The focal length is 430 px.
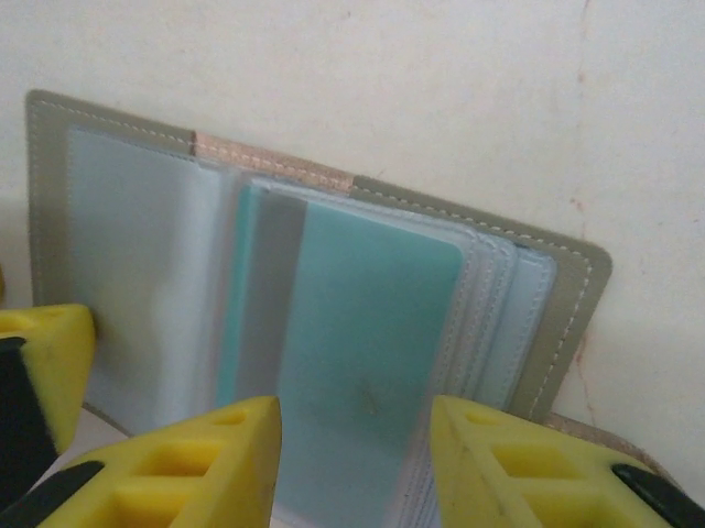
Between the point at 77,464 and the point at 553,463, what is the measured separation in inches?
2.93

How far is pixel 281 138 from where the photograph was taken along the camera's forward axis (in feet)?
0.353

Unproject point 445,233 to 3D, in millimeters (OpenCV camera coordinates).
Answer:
(21, -7, 95)

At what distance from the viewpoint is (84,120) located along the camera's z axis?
12.7 cm

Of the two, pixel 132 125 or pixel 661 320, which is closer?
pixel 661 320

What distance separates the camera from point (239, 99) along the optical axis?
0.110 metres

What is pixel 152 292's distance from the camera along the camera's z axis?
0.416 ft

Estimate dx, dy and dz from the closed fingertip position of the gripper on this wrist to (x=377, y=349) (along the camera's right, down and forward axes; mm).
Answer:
(5, -14, 5)

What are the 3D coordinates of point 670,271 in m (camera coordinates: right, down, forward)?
(0.065, 0.001, 0.087)

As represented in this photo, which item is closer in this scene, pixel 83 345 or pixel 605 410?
pixel 605 410

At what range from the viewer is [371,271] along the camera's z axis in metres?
0.097

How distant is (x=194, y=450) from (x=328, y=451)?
0.156ft

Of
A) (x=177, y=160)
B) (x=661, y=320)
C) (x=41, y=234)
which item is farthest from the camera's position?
(x=41, y=234)

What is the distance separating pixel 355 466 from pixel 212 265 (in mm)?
64

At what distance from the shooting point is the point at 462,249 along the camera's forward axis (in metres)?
0.095

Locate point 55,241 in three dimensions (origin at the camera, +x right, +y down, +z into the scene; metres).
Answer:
(-0.097, -0.007, 0.141)

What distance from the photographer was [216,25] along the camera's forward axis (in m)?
0.108

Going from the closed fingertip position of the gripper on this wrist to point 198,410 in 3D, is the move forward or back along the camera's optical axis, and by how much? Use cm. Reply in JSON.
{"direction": "forward", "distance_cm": 3.3}

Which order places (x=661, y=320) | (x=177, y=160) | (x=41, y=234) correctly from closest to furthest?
(x=661, y=320)
(x=177, y=160)
(x=41, y=234)

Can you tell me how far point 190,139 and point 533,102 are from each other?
84 mm

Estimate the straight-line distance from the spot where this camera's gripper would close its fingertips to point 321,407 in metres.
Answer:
0.018

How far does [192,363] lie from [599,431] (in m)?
0.106

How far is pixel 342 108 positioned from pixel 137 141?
2.37 inches

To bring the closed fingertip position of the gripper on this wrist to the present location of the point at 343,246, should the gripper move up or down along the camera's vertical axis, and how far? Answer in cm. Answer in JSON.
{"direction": "up", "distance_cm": 3.8}

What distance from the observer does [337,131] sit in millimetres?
103

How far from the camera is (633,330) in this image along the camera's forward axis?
0.299 feet
